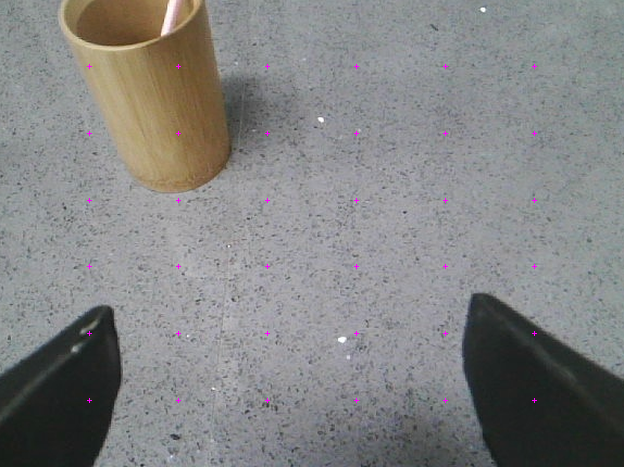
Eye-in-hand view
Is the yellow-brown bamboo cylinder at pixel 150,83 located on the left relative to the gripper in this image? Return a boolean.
True

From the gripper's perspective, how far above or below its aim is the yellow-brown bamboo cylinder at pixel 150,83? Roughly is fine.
Estimate: 1 inch up.

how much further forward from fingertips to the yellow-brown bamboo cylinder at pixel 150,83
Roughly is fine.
8 inches from the fingertips.

